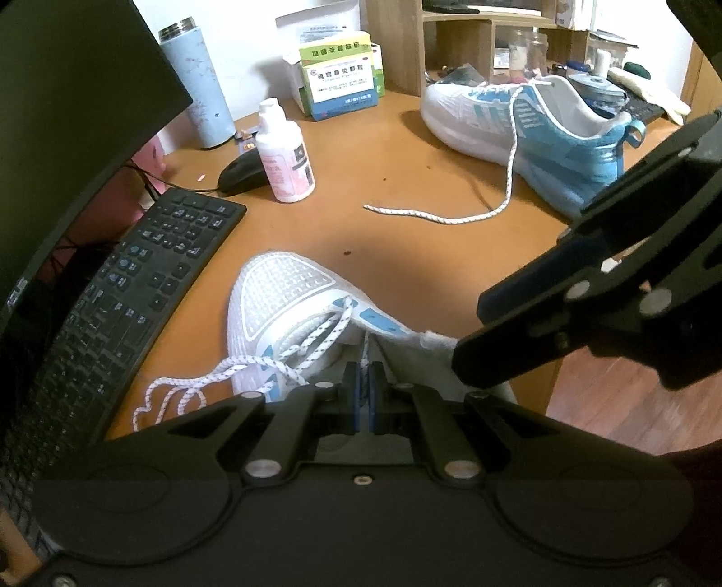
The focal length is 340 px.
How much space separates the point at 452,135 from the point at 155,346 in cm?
37.5

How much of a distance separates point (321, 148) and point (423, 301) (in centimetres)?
25.8

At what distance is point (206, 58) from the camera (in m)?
0.35

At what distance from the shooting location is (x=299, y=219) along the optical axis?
322mm

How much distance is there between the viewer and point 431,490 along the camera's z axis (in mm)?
54

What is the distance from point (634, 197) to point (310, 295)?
6.51 inches

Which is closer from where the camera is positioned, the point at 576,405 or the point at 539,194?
the point at 539,194

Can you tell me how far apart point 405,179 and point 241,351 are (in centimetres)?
24.4

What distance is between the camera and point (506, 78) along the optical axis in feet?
1.58

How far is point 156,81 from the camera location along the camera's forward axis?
251 millimetres

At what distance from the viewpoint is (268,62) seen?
1.542ft

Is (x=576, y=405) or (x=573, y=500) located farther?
(x=576, y=405)

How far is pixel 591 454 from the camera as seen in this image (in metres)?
0.06

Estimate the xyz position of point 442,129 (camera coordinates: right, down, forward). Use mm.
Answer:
(92, -189, 352)

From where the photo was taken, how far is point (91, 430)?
0.629 ft

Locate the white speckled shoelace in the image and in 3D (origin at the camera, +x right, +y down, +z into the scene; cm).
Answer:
[316, 339], at (-2.5, 2.4, 17.3)

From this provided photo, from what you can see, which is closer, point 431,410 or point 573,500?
point 573,500

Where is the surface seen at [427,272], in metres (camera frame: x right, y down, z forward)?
(0.051, -0.016, 0.265)
